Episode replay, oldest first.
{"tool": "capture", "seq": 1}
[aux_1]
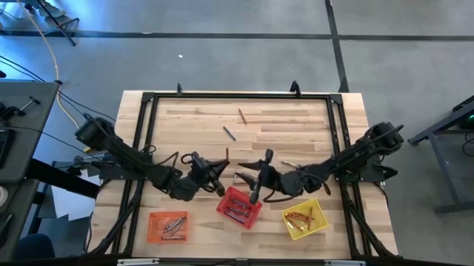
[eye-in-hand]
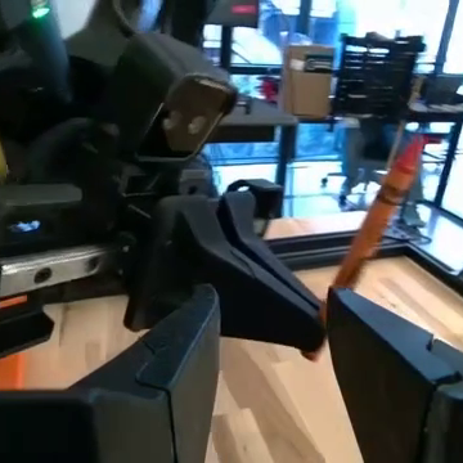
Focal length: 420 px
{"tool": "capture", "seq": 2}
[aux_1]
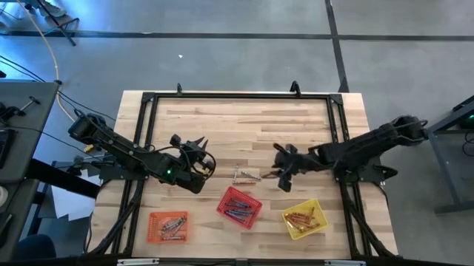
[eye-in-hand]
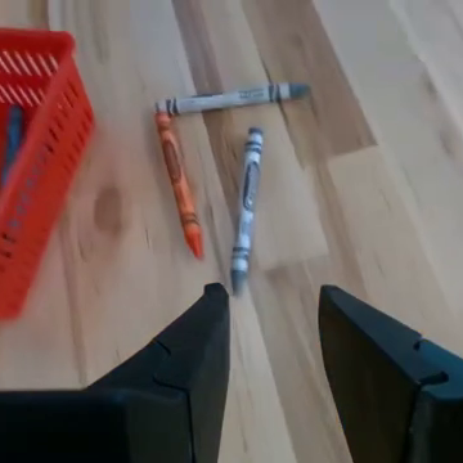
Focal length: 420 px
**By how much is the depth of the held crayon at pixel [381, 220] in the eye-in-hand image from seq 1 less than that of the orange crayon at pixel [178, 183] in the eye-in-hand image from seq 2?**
7.9 cm

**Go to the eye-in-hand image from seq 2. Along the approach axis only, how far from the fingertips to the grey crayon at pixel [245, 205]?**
approximately 11.3 cm

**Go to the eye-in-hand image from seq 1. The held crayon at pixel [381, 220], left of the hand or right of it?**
right

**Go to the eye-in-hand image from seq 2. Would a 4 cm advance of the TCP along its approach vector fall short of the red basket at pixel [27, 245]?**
yes

